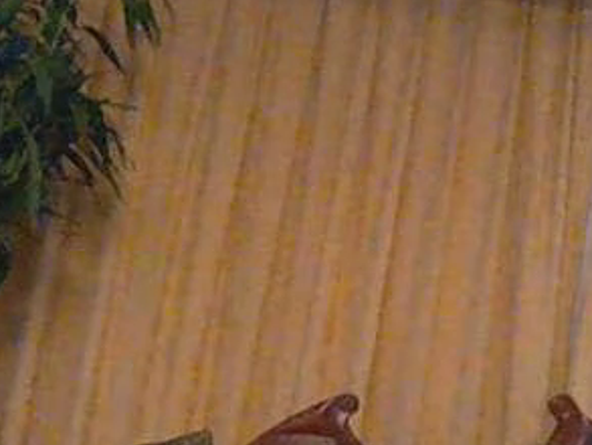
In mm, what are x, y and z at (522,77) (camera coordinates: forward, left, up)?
(2641, -763, 486)

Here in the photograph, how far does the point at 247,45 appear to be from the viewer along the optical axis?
272.3 cm

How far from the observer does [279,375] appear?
254.6 cm

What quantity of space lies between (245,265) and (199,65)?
0.694 m

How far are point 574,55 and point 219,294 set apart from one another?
143.2cm

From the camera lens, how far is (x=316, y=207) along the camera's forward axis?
2.617 meters

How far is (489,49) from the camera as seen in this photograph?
2668mm

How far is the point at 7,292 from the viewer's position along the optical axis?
259.3 centimetres

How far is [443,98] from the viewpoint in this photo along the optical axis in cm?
264.9

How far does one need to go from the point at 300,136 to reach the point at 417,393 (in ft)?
3.030

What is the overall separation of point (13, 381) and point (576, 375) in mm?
1796

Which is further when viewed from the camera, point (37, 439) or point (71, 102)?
point (37, 439)

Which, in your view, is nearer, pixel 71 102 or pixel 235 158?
pixel 71 102

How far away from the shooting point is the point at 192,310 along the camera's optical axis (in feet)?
8.518

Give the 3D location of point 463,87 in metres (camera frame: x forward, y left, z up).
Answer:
(2.650, -0.565, 0.450)

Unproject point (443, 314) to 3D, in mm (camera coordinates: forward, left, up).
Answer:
(2539, -480, -298)

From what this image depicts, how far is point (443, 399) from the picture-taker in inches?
98.54

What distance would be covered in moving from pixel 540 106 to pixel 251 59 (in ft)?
3.213

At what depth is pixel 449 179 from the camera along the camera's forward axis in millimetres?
2603

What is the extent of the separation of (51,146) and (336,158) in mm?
949

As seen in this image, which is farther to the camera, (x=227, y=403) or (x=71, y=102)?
(x=227, y=403)
